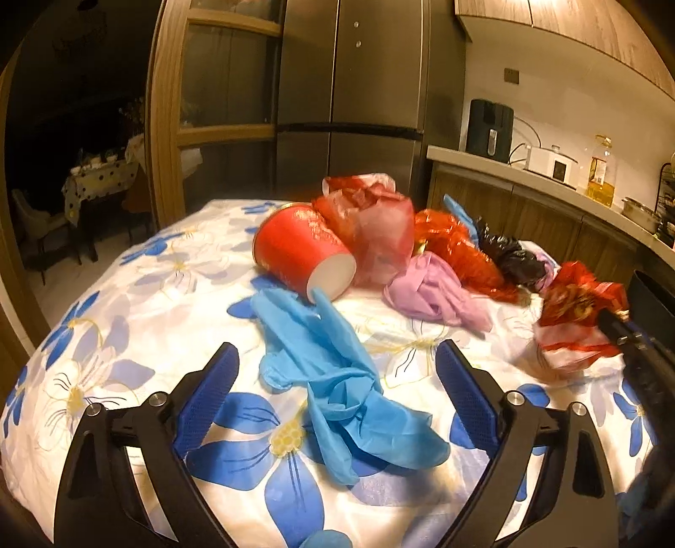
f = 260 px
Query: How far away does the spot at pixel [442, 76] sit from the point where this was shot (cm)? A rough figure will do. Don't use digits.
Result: Seventy-six centimetres
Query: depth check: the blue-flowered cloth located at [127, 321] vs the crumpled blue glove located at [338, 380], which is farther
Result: The blue-flowered cloth
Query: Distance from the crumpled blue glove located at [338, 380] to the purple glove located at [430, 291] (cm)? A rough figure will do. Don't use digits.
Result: Thirteen centimetres
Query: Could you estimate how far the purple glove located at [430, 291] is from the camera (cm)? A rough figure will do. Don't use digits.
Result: Twenty-two centimetres
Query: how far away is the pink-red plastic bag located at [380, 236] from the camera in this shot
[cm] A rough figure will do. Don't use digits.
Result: Twenty-two centimetres
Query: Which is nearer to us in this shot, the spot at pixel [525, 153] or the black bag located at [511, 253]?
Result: The black bag located at [511, 253]
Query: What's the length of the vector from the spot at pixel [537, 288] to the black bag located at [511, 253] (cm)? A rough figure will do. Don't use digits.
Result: Eight centimetres
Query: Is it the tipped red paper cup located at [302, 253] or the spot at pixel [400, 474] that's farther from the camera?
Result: The tipped red paper cup located at [302, 253]
